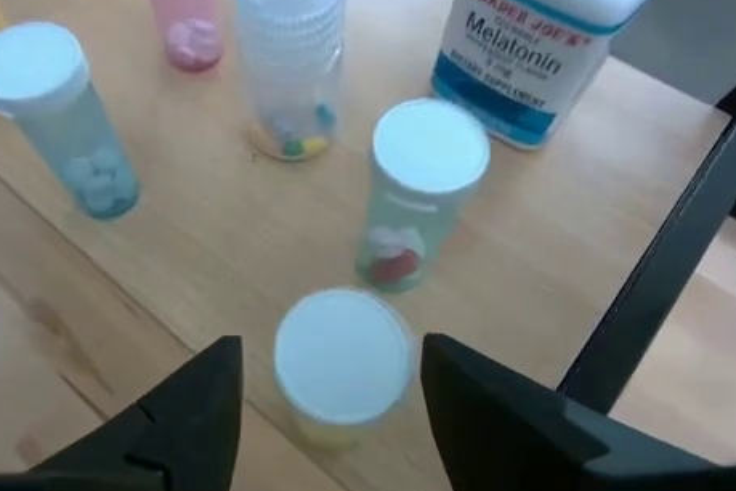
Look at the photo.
> Need the left-right offset of the white Melatonin bottle near 533,56 wrt the fingertips. Reply in plain English.
About 2.4 in to the right.
> Need the left-right offset of the white-capped yellowish bottle near 340,368 wrt the fingertips. Reply in plain English.
About 0.1 in to the left.
> Need the left-right offset of the green-tinted bottle near 419,194 wrt the fingertips. Reply in plain English.
About 0.6 in to the right.
> Robot, how far forward along the gripper's pointing direction is the white Melatonin bottle near 533,56 from your fingertips? Reply in plain English.
2.9 in ahead.
